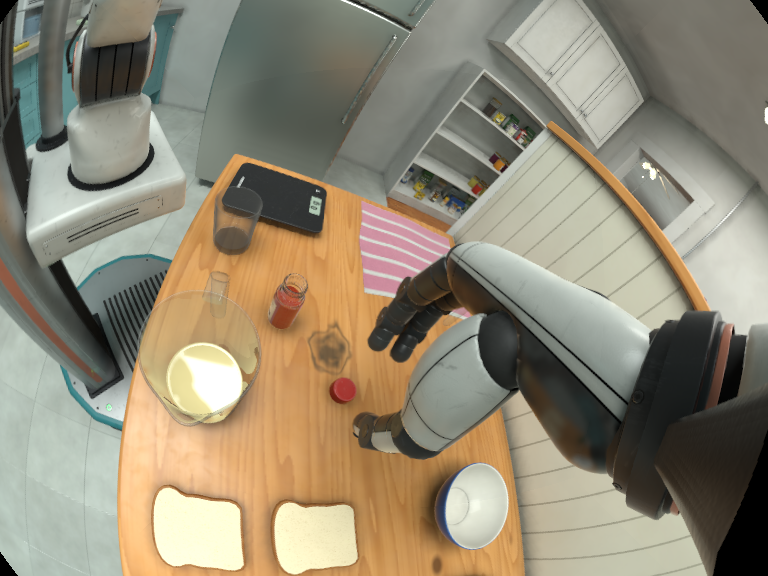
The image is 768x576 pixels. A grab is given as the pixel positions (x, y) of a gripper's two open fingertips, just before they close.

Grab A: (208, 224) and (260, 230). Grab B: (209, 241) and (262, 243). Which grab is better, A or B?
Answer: A

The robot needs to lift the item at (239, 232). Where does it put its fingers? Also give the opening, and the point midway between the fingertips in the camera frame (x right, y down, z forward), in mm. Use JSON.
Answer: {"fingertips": [[210, 227], [260, 230]], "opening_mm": 84, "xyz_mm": [-234, -93, 395]}

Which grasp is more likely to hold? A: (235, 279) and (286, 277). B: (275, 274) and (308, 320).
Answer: B

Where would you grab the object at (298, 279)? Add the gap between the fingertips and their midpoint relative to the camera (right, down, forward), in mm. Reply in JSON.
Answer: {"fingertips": [[269, 286], [309, 305]], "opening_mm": 62, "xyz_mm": [-131, 12, 374]}

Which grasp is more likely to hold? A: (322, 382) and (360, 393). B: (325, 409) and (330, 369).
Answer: A

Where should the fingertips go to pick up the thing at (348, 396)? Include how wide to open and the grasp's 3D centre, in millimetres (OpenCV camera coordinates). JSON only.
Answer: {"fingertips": [[330, 375], [352, 408]], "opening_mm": 60, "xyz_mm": [-65, 158, 403]}

